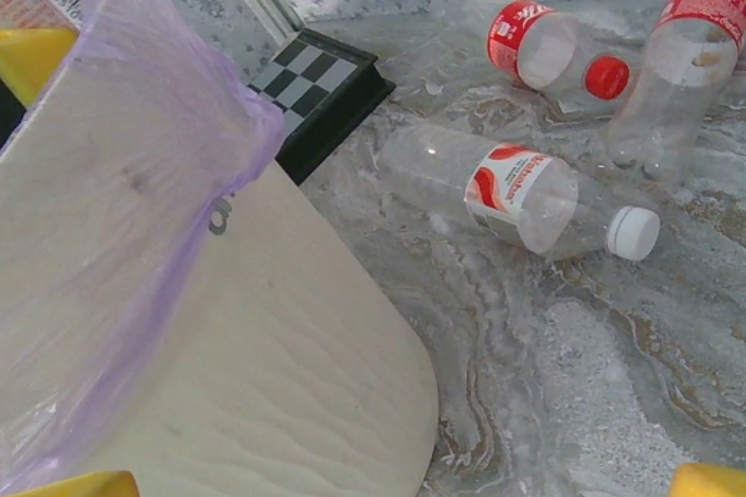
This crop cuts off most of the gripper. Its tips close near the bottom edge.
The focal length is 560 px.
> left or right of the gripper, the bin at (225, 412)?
Looks like left.
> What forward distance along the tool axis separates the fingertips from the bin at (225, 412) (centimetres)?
Roughly 10.9 cm.
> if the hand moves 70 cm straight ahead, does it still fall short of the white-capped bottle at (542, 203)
no
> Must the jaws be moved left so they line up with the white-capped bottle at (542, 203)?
no
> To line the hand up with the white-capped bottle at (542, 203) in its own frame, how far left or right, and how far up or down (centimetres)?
Shift 9.2 cm to the right and 3.7 cm down.
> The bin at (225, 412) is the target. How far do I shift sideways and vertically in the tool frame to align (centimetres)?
The alignment correction needed for the bin at (225, 412) in the tool frame is 6.9 cm to the left and 6.9 cm down.
